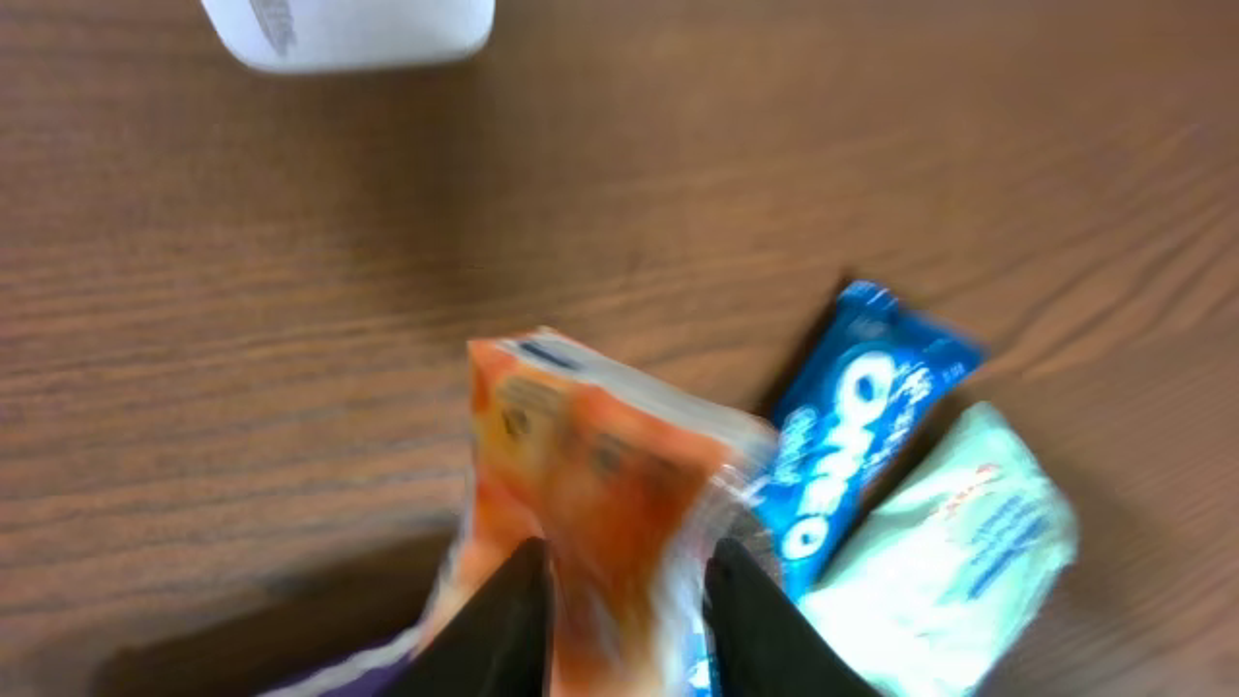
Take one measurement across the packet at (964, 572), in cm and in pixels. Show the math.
Real size ≈ 7.5 cm
Edges: (881, 504), (1026, 623)
Size in the image = sqrt((1026 - 881)^2 + (623 - 504)^2) = 188 px
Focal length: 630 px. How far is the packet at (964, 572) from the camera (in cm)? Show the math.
Distance = focal length * real size / size in the image = 630 * 7.5 / 188 = 25.1 cm
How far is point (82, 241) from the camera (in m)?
0.200
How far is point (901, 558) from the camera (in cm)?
26.1
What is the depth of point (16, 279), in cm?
19.5
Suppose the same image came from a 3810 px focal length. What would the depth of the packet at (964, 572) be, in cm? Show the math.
Distance = focal length * real size / size in the image = 3810 * 7.5 / 188 = 152.0 cm
